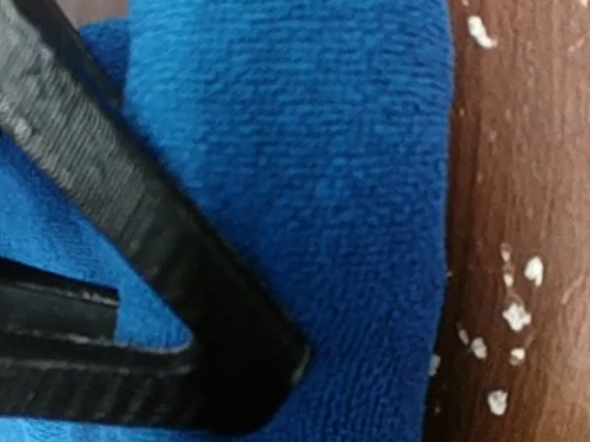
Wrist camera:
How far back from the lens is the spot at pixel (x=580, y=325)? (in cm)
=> 8.3
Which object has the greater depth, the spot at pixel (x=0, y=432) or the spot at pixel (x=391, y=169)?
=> spot at pixel (x=0, y=432)
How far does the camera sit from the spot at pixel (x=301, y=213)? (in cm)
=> 6.6
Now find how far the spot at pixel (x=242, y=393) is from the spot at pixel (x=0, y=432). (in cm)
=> 10.9
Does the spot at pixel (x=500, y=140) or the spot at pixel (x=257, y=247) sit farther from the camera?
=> spot at pixel (x=500, y=140)
